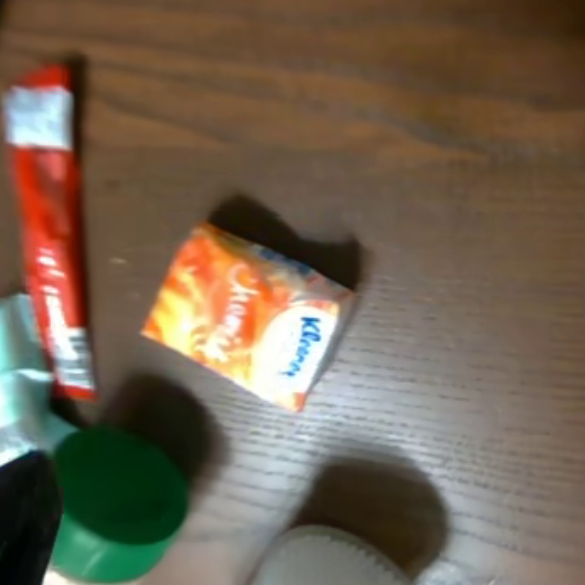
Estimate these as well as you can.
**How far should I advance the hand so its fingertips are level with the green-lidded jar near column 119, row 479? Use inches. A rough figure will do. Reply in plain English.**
The gripper's remaining advance to be level with the green-lidded jar near column 119, row 479 is 4 inches.

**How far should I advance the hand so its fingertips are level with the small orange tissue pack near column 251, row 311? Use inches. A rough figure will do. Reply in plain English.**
The gripper's remaining advance to be level with the small orange tissue pack near column 251, row 311 is 5 inches.

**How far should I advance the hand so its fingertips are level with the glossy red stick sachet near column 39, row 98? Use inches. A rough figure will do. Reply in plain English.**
The gripper's remaining advance to be level with the glossy red stick sachet near column 39, row 98 is 7 inches.

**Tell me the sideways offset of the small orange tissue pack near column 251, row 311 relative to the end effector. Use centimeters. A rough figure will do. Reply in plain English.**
Lining my fingers up with the small orange tissue pack near column 251, row 311 takes a sideways move of 3 centimeters to the left.

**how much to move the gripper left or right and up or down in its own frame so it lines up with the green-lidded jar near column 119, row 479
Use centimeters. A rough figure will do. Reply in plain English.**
The sideways and vertical offset from the gripper's axis to the green-lidded jar near column 119, row 479 is 9 centimeters to the left and 10 centimeters down.

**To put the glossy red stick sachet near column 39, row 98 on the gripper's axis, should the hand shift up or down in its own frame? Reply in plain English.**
To aim directly at the glossy red stick sachet near column 39, row 98, the end effector must shift, in its own frame, up.

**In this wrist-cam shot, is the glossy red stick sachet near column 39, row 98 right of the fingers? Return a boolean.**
false

